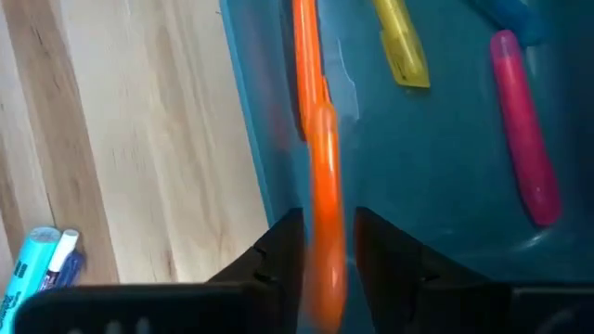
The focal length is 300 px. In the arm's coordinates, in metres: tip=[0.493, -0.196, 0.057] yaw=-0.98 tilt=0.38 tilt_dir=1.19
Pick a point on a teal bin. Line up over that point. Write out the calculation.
Teal bin: at (428, 172)
Where the gripper would land: (344, 198)
Gap right in the picture ≈ 0.042 m
Gap up in the picture ≈ 0.015 m
Picture right, in the arm's axes = (cos(yaw), sin(yaw)) = (cos(-0.98), sin(-0.98)) = (0.557, -0.830)
Picture up, in the arm's axes = (-sin(yaw), cos(yaw)) = (0.830, 0.557)
Move = gap right * picture right + gap up * picture up = 0.042 * (0.557, -0.830) + 0.015 * (0.830, 0.557) = (0.036, -0.027) m
New position = tip + move = (0.493, -0.196) + (0.036, -0.027) = (0.529, -0.223) m
Length of the move = sqrt(0.036^2 + (-0.027)^2) = 0.045 m
Lined up already (within 0.02 m)? 0.045 >= 0.02, so no
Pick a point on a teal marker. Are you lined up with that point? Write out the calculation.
Teal marker: at (38, 249)
Where the gripper would land: (344, 198)
Gap right in the picture ≈ -0.193 m
Gap up in the picture ≈ -0.038 m
Picture right, in the arm's axes = (cos(yaw), sin(yaw)) = (cos(-0.98), sin(-0.98)) = (0.557, -0.830)
Picture up, in the arm's axes = (-sin(yaw), cos(yaw)) = (0.830, 0.557)
Move = gap right * picture right + gap up * picture up = -0.193 * (0.557, -0.830) + (-0.038) * (0.830, 0.557) = (-0.139, 0.139) m
New position = tip + move = (0.493, -0.196) + (-0.139, 0.139) = (0.354, -0.057) m
Length of the move = sqrt((-0.139)^2 + 0.139^2) = 0.197 m
Lined up (within 0.02 m)? 0.197 >= 0.02, so no
